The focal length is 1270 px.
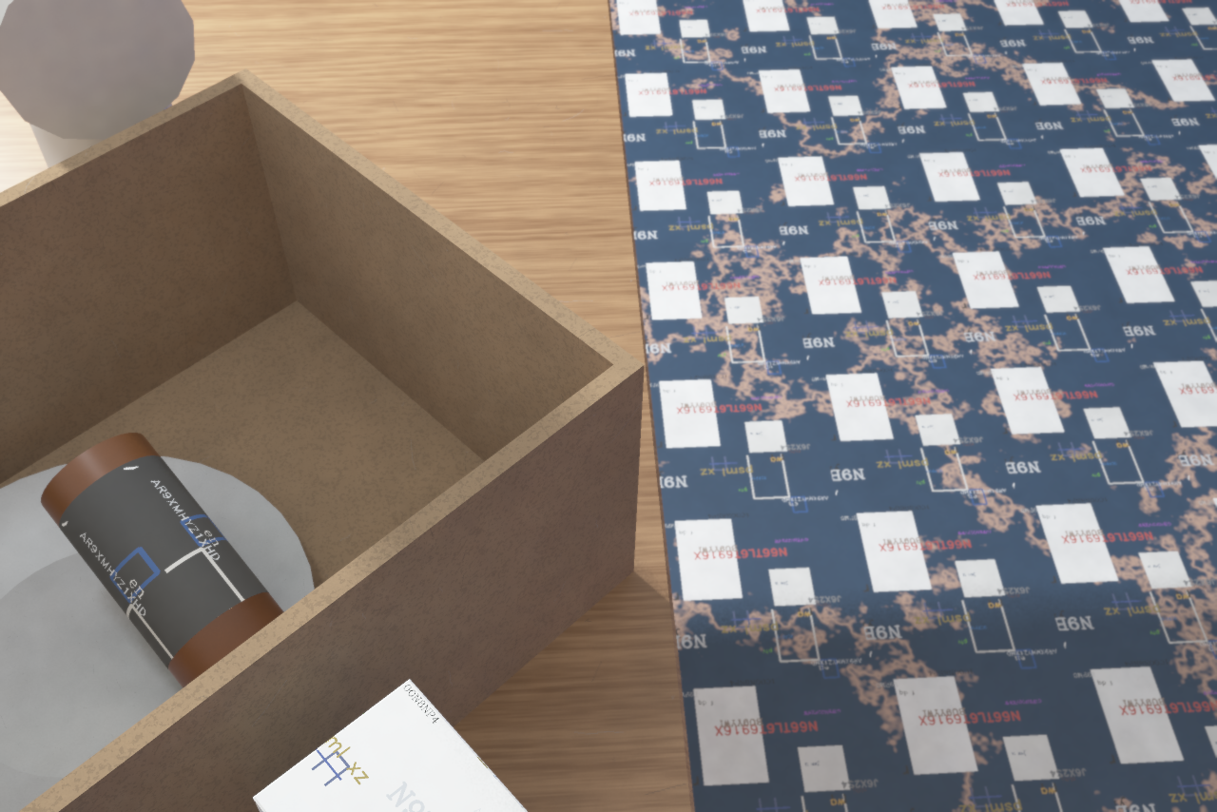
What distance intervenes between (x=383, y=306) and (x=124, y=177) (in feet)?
0.492

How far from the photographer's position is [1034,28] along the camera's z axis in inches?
83.84

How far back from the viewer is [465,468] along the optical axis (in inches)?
28.71

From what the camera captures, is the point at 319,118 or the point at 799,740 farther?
the point at 799,740

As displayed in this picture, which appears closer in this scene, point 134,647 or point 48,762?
point 48,762

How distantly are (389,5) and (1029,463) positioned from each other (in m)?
0.952

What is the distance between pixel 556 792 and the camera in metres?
0.611

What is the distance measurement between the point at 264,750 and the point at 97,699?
0.558 feet

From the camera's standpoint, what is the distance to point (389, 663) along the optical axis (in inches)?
21.38

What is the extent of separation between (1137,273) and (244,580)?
149.8 cm

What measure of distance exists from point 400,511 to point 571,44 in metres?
0.453

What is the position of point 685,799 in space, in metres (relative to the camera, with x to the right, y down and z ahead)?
(0.037, 0.188, 0.610)

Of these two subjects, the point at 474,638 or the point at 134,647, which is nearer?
the point at 474,638

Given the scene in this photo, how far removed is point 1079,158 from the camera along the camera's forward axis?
1.917m

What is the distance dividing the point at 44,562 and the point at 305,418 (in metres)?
0.161

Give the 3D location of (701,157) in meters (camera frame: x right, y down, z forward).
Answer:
(0.139, -0.373, 1.908)

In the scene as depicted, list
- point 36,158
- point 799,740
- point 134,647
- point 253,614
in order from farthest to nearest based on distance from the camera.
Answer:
point 799,740, point 36,158, point 134,647, point 253,614

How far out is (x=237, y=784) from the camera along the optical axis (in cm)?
50.7

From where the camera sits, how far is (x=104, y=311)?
2.304 ft

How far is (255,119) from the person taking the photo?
0.696 meters

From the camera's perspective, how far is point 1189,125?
1.971m

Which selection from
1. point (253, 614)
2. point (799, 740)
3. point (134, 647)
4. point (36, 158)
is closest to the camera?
point (253, 614)

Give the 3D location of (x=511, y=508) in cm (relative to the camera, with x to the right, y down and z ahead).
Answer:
(-4.1, 4.4, 54.5)
